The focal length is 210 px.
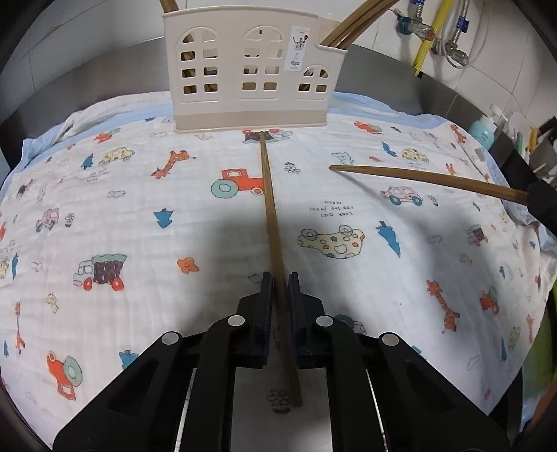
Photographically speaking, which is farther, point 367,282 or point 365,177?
point 365,177

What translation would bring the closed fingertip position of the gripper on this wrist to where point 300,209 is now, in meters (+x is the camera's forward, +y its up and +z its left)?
(0.033, 0.047, -0.015)

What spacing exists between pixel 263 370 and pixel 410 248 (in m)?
0.145

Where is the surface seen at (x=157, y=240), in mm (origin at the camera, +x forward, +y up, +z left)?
(133, -11, 86)

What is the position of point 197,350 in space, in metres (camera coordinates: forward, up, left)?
(0.066, -0.047, 0.031)

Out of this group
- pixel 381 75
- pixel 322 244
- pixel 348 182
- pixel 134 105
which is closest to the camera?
pixel 322 244

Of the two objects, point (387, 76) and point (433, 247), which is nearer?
point (433, 247)

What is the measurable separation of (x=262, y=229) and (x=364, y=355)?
0.347 feet

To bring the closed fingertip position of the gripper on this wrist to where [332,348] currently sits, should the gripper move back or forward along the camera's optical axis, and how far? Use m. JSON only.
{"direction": "back", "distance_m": 0.066}

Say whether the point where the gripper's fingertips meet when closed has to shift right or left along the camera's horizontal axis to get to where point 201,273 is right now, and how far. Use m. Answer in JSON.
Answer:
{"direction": "left", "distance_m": 0.049}

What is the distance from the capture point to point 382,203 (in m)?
0.181

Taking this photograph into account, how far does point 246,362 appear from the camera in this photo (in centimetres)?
6.6

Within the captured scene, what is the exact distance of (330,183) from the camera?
18.6cm

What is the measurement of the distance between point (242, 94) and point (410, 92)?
396 mm

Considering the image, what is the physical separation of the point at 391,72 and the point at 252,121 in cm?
32.4

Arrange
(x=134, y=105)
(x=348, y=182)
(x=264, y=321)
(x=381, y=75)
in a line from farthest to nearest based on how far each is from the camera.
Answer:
1. (x=381, y=75)
2. (x=134, y=105)
3. (x=348, y=182)
4. (x=264, y=321)

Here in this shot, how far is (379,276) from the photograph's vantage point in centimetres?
13.8

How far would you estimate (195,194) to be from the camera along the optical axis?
6.31 inches

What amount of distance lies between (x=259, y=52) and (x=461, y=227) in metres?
0.286

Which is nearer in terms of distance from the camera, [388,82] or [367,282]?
[367,282]

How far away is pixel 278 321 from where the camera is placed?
0.113m

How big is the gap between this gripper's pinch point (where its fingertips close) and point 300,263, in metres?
0.018

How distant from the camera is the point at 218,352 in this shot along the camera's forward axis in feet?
0.199

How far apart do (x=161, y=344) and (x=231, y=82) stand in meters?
0.220

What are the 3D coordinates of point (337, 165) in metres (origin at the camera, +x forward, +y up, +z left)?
(0.201, 0.058, -0.055)

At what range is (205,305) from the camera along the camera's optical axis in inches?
4.47

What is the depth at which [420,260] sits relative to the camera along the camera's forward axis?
15.1cm
